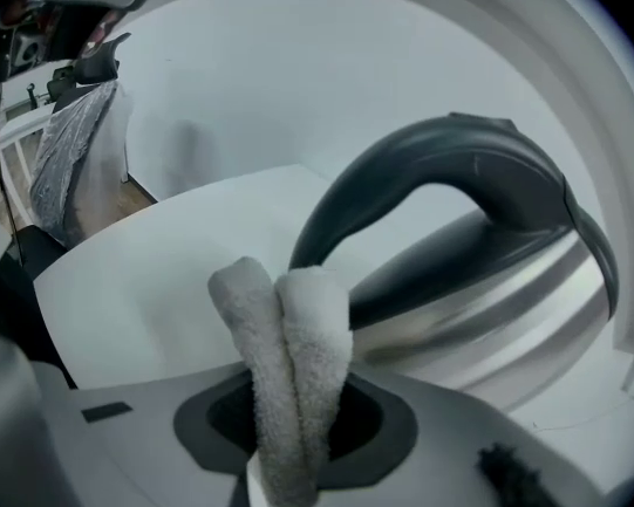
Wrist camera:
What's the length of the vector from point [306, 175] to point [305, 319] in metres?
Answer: 0.469
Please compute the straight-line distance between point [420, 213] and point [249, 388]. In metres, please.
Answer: 0.519
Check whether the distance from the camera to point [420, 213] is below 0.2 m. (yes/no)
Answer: no
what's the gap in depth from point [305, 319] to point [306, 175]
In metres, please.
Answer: 0.399
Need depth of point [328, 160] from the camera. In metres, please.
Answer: 0.481
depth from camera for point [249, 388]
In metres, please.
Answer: 0.063
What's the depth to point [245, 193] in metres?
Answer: 0.284
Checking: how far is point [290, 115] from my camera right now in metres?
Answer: 0.448
